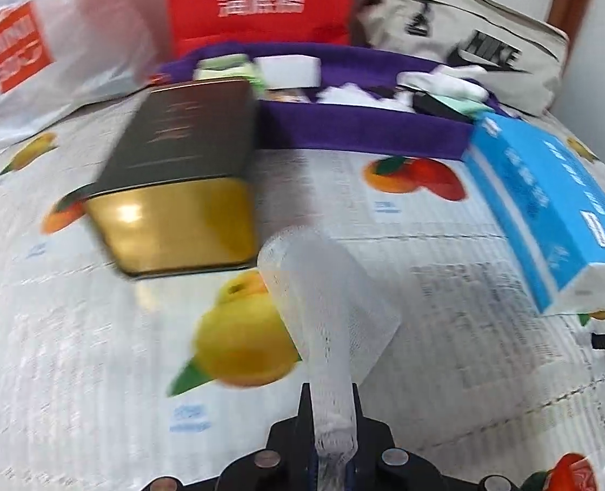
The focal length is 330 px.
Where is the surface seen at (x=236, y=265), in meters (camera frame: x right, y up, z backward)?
(-0.035, -0.010, -0.176)

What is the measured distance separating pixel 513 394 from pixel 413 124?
205 mm

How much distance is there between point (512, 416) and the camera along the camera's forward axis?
12.2cm

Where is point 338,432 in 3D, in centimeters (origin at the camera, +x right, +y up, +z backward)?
(0.9, -4.8, -7.5)

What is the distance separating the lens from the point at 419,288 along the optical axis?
172 millimetres

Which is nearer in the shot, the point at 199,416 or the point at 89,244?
the point at 199,416

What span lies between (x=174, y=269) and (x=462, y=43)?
1.487 ft

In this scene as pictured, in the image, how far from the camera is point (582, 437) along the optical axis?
0.361ft

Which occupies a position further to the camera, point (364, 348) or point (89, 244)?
point (89, 244)

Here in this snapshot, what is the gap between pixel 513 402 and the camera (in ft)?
0.416

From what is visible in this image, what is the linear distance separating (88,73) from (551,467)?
0.512 metres

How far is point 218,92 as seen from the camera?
18.5 cm

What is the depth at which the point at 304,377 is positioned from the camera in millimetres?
136

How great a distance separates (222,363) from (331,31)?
0.410 metres

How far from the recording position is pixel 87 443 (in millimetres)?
107

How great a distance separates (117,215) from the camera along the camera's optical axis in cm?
13.5

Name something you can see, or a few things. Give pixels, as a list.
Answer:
- fruit-print tablecloth (34, 343)
- white mesh bag (332, 305)

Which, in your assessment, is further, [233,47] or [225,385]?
[233,47]
